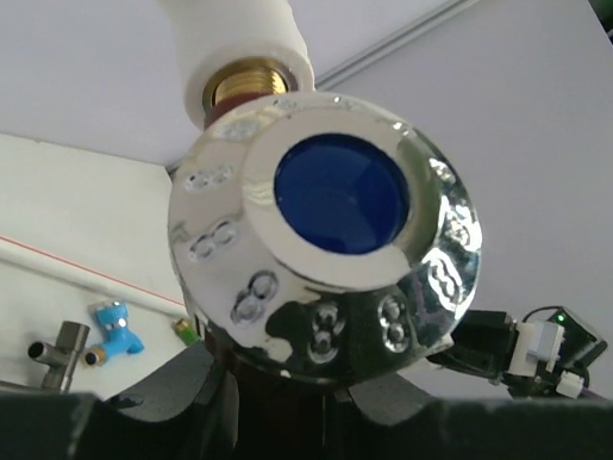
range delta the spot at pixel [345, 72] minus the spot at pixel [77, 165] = 0.27 m.
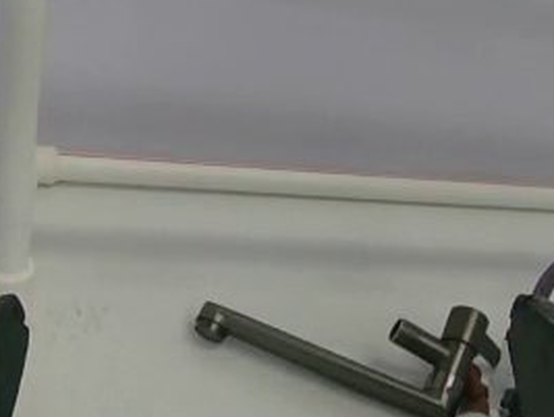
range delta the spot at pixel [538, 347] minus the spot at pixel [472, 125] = -0.73 m.
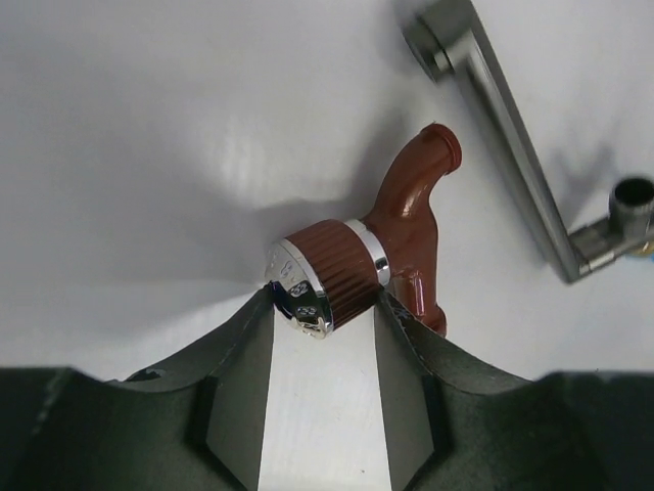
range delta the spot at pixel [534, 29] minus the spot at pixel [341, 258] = 0.04 m.
